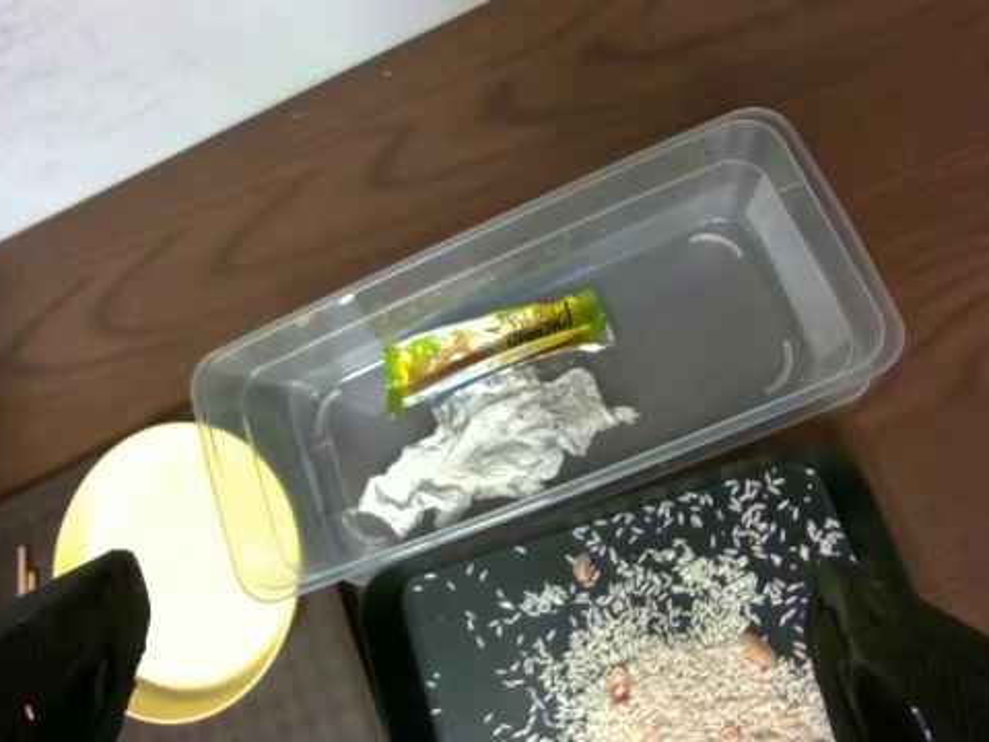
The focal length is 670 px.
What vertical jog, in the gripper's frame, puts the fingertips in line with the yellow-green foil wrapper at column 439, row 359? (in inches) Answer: In the gripper's own frame, the vertical correction needed to align with the yellow-green foil wrapper at column 439, row 359 is 4 inches down.
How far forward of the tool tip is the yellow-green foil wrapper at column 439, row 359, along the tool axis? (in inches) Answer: Along the gripper's pointing direction, the yellow-green foil wrapper at column 439, row 359 lies ahead of the fingertips by 12 inches.
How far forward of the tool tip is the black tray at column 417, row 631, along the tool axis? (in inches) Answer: Along the gripper's pointing direction, the black tray at column 417, row 631 lies ahead of the fingertips by 9 inches.
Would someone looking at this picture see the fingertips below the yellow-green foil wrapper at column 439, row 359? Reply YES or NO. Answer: YES.
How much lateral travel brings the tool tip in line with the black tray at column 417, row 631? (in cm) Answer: Laterally, the black tray at column 417, row 631 lies away from the gripper tips by 3 centimeters to the left.
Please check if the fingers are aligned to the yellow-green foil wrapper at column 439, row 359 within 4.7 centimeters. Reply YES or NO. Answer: NO
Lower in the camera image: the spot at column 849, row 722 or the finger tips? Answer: In the camera image, the spot at column 849, row 722 appears lower than the finger tips.
